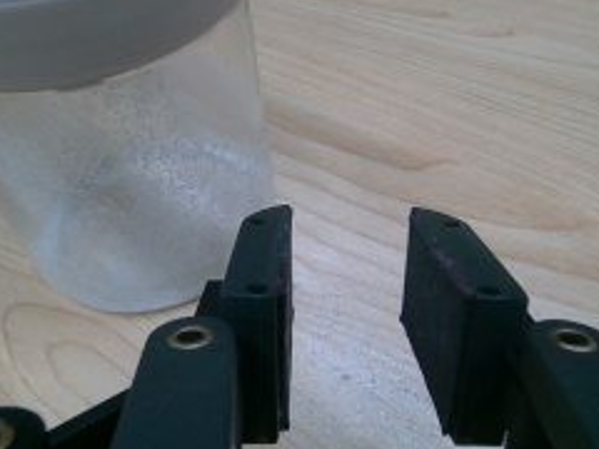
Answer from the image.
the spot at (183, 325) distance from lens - 0.072 metres
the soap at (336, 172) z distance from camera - no soap in this image
